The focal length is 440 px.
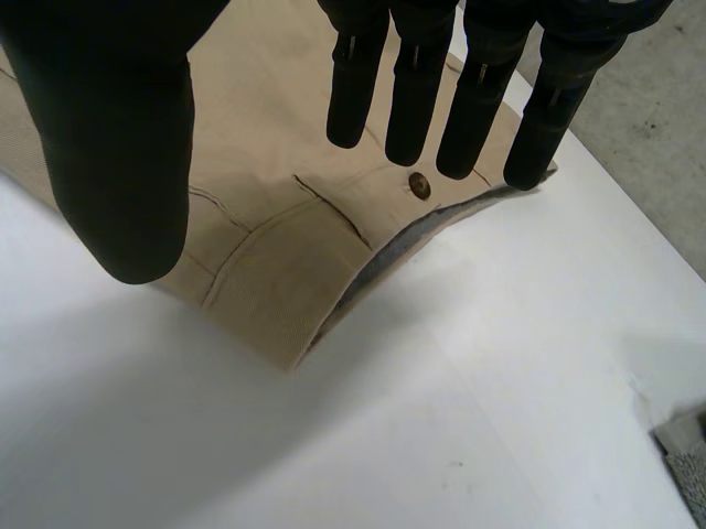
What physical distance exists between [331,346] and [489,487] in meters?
0.095

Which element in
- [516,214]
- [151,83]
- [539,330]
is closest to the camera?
[151,83]

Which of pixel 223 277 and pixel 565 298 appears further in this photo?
pixel 565 298

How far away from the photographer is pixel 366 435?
17.8 cm

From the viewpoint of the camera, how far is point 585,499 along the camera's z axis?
0.719ft

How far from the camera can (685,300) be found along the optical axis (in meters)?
0.482

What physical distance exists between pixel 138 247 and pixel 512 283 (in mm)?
265

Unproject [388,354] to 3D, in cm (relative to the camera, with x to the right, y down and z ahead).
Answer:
(1.9, 4.4, 20.7)

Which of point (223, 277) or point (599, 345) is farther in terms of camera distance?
point (599, 345)

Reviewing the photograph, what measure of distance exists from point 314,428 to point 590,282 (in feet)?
0.973

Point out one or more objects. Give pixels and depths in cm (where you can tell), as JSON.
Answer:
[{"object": "button", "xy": [418, 183], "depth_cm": 27.5}, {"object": "cloth", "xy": [266, 231]}]

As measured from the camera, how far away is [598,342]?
316mm

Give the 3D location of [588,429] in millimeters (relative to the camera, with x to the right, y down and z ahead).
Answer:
(140, 99, 252)

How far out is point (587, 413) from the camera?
26.0 centimetres

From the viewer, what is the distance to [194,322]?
168 mm

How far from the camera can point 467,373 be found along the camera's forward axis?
0.226 metres

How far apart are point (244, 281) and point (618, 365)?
0.920 feet

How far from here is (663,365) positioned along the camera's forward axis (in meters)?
0.350
